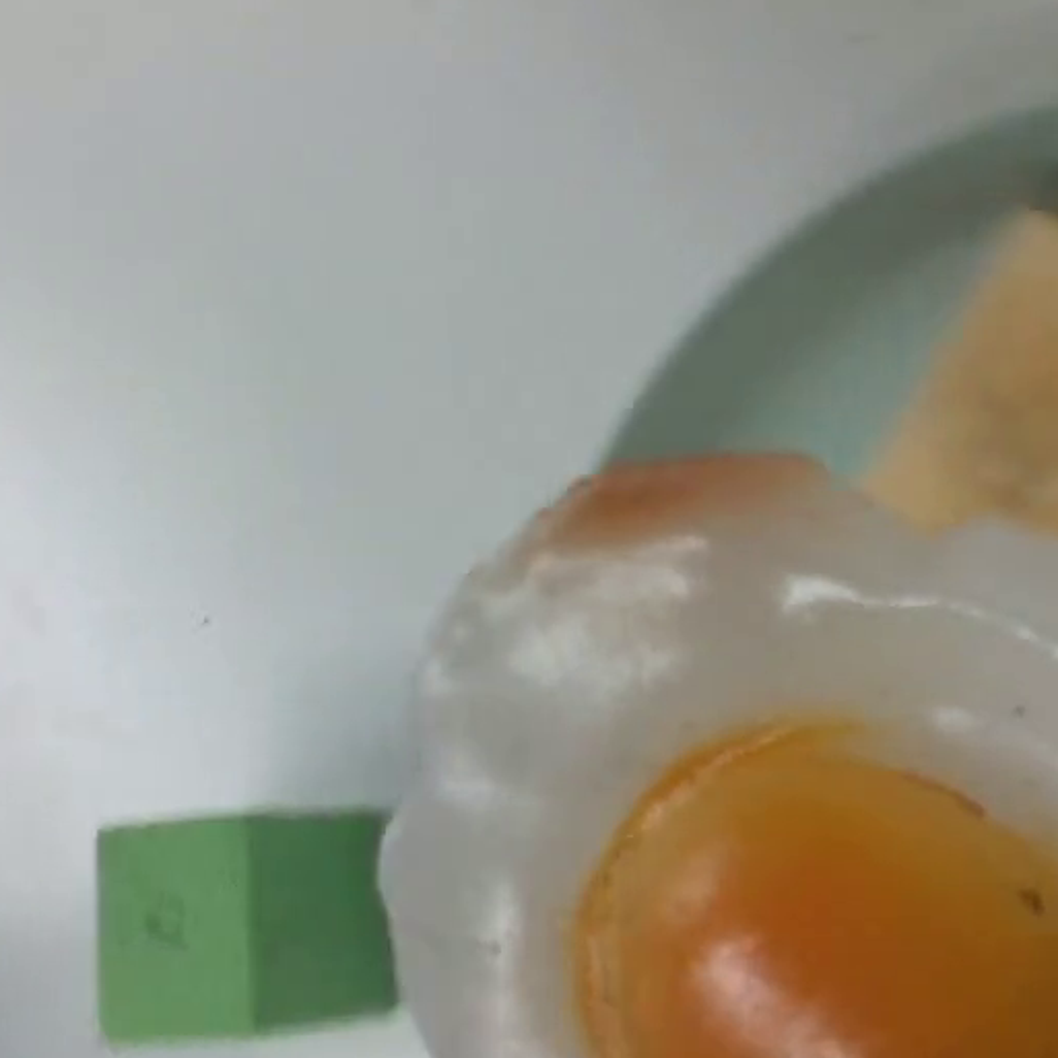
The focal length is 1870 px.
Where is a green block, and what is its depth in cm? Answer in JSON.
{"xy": [240, 902], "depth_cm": 30.1}
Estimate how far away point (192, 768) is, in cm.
35.4
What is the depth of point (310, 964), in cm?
31.0
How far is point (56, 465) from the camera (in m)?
0.383
